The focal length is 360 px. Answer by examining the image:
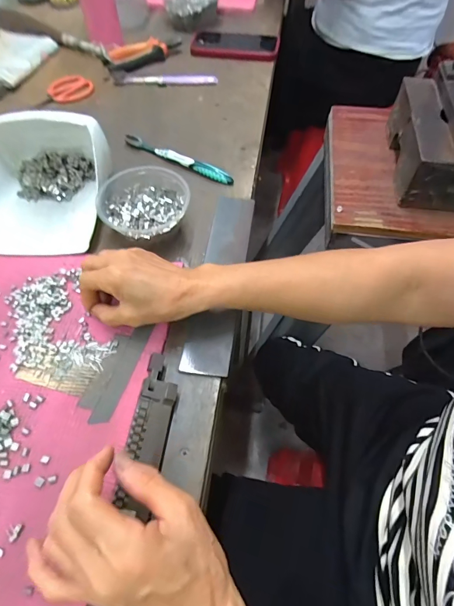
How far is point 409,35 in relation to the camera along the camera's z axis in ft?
2.904

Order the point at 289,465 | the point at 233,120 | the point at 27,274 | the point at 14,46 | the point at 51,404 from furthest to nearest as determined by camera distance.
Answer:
1. the point at 289,465
2. the point at 14,46
3. the point at 233,120
4. the point at 27,274
5. the point at 51,404

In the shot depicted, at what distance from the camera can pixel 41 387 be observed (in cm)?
34.2

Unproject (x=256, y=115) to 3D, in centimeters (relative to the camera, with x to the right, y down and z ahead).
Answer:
(4.9, -30.8, 59.0)

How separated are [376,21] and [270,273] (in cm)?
89.9

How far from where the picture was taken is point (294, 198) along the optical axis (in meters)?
0.838

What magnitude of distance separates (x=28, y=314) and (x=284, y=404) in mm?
473

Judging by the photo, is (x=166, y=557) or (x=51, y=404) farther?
(x=51, y=404)

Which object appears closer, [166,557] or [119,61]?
[166,557]

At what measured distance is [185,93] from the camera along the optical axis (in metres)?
0.625

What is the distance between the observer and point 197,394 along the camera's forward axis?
0.351m

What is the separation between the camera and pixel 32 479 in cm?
30.0

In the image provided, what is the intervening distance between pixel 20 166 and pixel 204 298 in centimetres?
35.7

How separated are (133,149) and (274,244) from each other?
18.67 inches

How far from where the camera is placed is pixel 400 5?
846mm

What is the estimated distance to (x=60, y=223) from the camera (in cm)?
46.2

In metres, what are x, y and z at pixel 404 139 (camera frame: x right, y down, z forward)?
(0.265, -0.244, 0.535)

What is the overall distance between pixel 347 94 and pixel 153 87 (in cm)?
64.5

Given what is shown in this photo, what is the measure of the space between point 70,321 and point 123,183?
18.6cm

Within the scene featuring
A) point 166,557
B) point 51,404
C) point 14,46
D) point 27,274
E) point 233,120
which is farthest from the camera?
point 14,46

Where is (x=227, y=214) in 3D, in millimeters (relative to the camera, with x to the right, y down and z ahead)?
(1, -114, 463)

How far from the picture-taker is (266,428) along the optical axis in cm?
101.0

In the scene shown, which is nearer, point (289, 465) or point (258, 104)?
point (258, 104)
